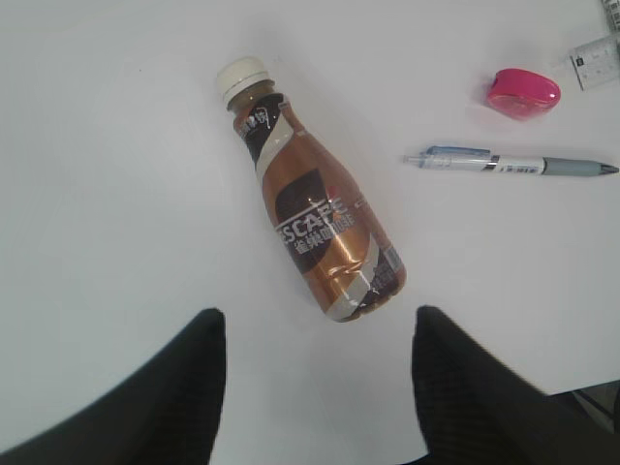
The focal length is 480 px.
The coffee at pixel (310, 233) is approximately 5.3 centimetres in width.
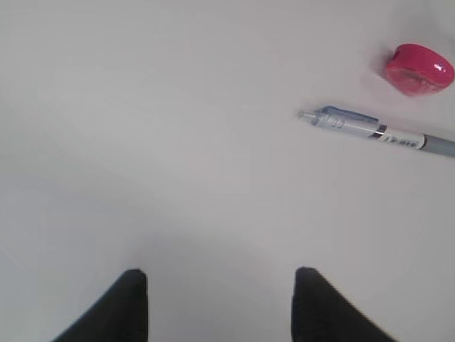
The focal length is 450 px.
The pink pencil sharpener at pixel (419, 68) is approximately 4.2 centimetres in width.
